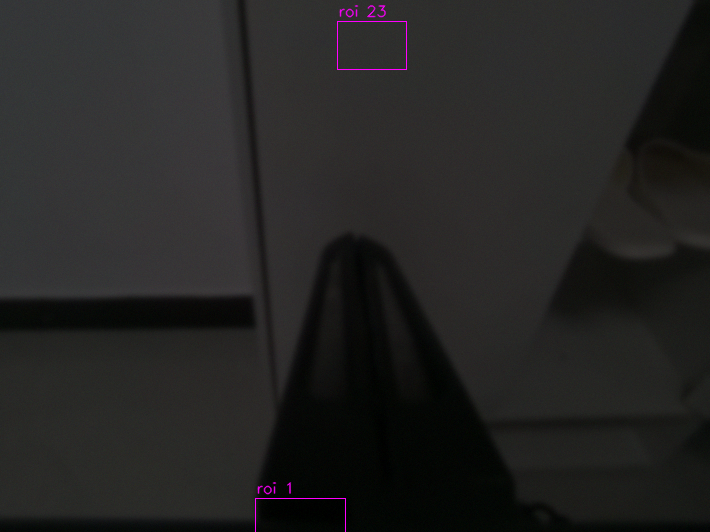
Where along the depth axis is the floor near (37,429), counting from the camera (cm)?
about 61.6 cm
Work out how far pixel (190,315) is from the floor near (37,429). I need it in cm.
about 25.1 cm
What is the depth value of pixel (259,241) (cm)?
about 31.8 cm
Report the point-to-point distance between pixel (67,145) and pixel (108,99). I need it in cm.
about 8.3 cm
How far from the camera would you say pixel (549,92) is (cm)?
about 28.3 cm
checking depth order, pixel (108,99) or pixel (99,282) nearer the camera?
pixel (108,99)
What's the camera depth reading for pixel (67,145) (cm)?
about 54.5 cm
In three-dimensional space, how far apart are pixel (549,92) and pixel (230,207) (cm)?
about 43.7 cm
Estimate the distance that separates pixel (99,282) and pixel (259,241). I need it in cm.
about 48.0 cm
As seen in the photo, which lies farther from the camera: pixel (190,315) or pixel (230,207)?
pixel (190,315)
